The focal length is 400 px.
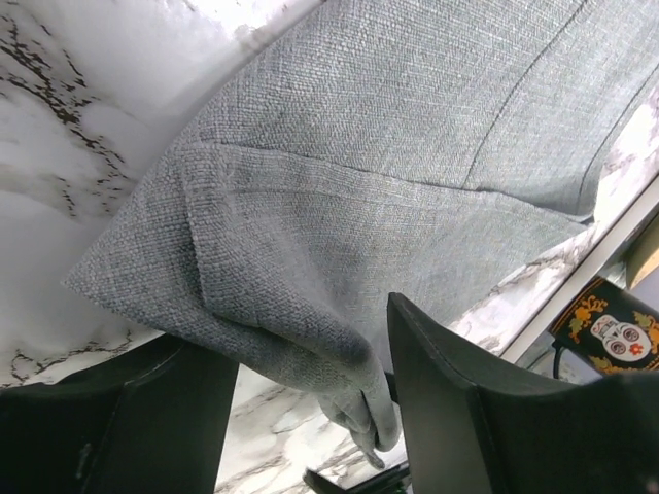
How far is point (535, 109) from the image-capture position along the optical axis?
185mm

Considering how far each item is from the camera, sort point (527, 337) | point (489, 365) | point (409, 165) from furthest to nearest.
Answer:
point (527, 337), point (409, 165), point (489, 365)

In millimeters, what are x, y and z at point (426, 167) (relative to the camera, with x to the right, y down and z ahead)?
(38, -34, 162)

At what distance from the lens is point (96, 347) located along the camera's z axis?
0.412 feet

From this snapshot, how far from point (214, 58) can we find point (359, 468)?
1.382 ft

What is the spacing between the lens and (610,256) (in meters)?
0.485

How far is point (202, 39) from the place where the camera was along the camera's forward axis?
9.2 cm

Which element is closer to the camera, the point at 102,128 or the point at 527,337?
the point at 102,128

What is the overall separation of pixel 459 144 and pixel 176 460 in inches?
5.79

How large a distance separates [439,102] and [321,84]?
5.2 centimetres

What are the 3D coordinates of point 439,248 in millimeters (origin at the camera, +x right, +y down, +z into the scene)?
(54, -2, 204)

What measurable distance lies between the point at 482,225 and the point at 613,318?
378 millimetres

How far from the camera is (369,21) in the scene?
10.7cm

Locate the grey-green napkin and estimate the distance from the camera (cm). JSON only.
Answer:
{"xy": [391, 154], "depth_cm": 14.6}

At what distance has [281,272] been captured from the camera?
114 mm

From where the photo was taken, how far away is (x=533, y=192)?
0.237 metres

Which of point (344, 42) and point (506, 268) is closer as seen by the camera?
point (344, 42)

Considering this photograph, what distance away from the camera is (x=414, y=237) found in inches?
7.22
